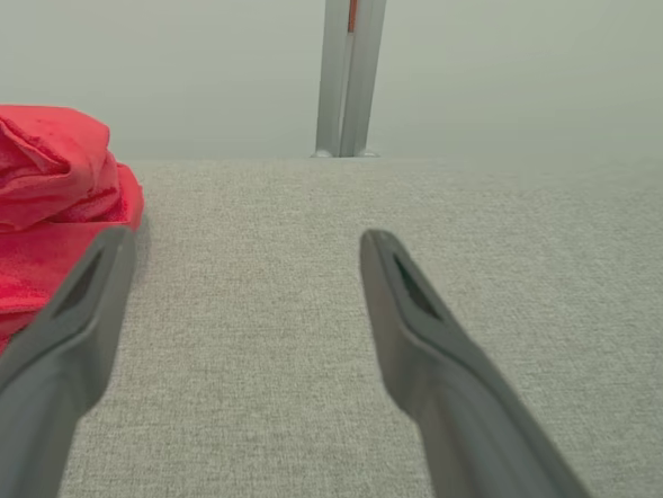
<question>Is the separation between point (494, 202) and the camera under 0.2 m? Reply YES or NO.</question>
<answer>NO</answer>
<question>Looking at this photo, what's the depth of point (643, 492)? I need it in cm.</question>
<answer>23.8 cm</answer>
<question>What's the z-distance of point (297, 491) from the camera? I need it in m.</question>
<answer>0.217 m</answer>
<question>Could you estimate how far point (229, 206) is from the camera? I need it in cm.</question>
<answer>38.4 cm</answer>
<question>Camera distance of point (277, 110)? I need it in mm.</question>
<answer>765 mm</answer>
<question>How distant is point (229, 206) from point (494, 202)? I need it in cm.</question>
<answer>19.2 cm</answer>
